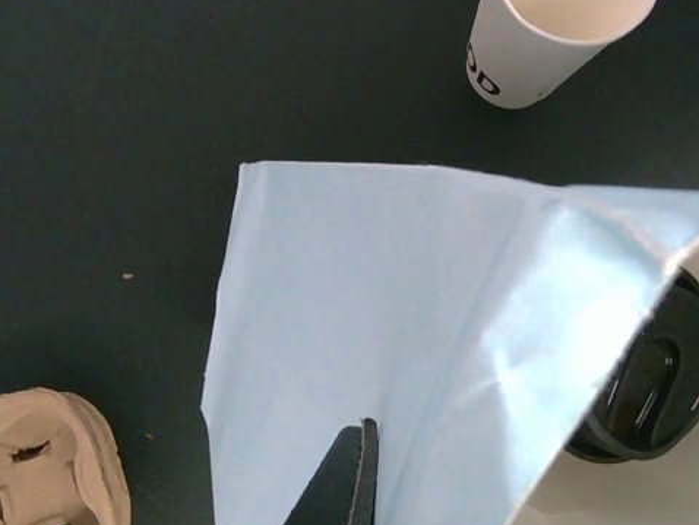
### How far back from the lens is the spot at pixel (180, 499)?
13.4 in

### I'd like the distance from the camera to the spot at pixel (78, 177).
14.4 in

### distance camera the spot at pixel (157, 514)
13.4 in

### Compare the spot at pixel (62, 489) with the spot at pixel (269, 32): which one is closer to the camera?
the spot at pixel (62, 489)

